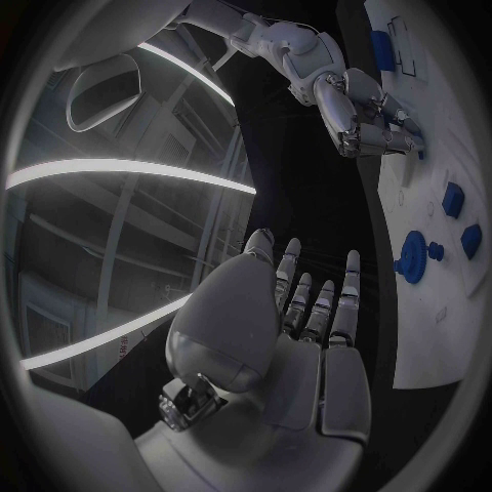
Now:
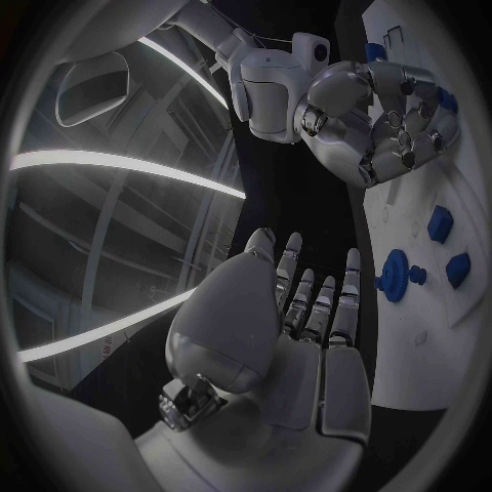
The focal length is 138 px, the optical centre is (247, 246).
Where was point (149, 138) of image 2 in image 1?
[156, 141]
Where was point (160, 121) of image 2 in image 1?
[166, 123]
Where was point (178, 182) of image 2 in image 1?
[188, 182]
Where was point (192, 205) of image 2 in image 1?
[203, 204]
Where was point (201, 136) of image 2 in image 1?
[208, 135]
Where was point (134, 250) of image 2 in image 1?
[148, 251]
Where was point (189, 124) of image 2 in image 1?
[195, 124]
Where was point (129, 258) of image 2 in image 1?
[143, 260]
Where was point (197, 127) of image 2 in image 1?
[203, 126]
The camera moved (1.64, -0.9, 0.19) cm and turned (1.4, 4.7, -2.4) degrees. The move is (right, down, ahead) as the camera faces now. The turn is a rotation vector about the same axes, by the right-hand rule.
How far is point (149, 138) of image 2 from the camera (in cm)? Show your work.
Match in image 1: (156, 141)
Lens distortion: too large to triangulate
Estimated depth ~ 154.9 cm
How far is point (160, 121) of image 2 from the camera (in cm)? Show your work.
Match in image 1: (166, 123)
Lens distortion: too large to triangulate
Estimated depth ~ 161.9 cm
